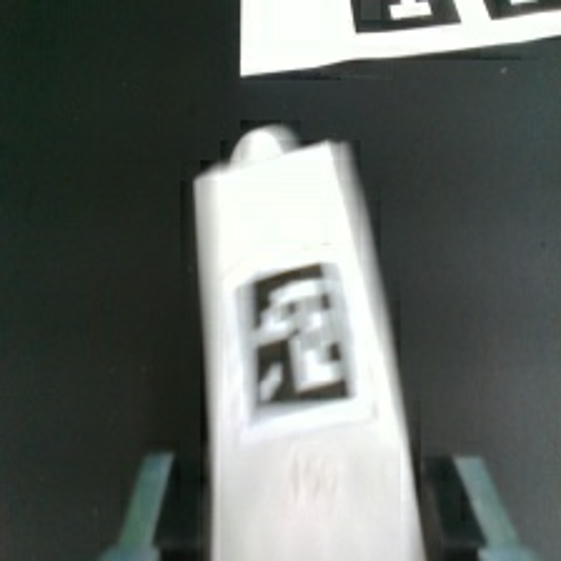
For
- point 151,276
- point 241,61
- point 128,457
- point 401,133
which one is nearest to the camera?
point 128,457

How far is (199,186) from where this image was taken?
0.146 m

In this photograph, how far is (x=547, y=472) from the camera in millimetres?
103

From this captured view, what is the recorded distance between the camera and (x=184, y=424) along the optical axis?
0.366ft

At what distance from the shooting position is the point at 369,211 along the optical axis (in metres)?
0.138

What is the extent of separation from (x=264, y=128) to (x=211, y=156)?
2.2cm

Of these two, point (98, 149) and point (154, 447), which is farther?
point (98, 149)

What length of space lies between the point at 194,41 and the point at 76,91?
0.170 feet

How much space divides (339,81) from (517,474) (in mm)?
105

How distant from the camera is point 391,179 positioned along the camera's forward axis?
0.471 feet

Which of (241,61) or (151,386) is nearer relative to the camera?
(151,386)

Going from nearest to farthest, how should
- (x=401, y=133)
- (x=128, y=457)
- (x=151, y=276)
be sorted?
(x=128, y=457), (x=151, y=276), (x=401, y=133)

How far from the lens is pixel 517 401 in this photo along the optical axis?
110 mm

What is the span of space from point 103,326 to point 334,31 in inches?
4.71

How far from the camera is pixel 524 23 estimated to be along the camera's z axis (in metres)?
0.174

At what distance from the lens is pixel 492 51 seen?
168mm

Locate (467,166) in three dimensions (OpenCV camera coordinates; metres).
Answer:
(0.066, -0.022, 0.144)

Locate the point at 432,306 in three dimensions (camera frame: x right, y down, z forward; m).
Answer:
(0.046, 0.005, 0.123)

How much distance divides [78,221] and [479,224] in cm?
14.0

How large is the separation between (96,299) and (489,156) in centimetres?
14.0

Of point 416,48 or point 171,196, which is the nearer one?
point 171,196

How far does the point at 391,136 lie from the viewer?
5.98 inches

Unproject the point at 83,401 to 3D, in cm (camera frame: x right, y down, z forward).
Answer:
(-5.8, 2.1, 11.6)
